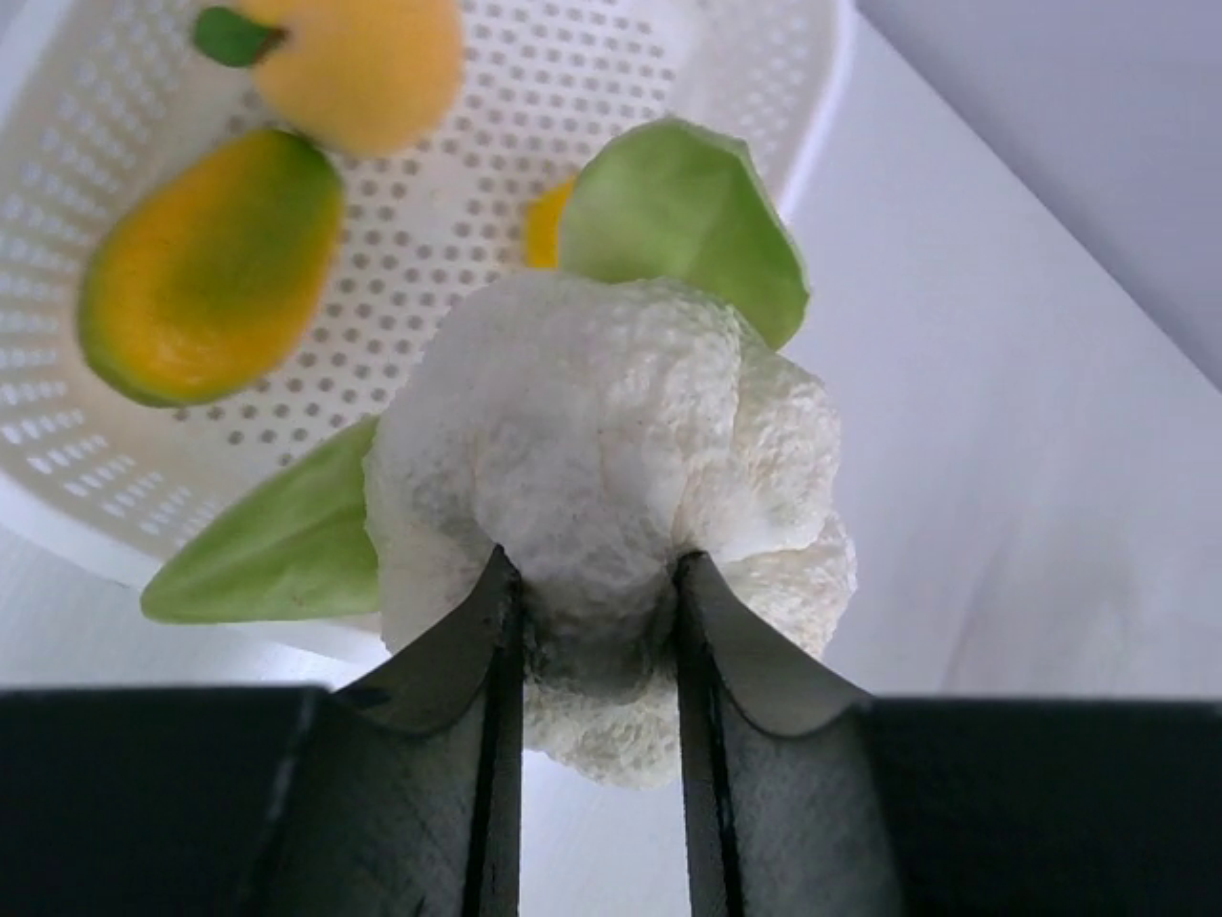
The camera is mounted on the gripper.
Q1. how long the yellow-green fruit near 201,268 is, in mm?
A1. I'd guess 109 millimetres.

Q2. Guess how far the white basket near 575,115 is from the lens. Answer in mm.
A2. Estimated at 359 millimetres.

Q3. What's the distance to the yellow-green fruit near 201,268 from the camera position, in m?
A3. Roughly 0.241 metres.

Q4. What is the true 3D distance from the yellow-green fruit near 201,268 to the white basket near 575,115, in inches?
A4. 7.6 inches or so.

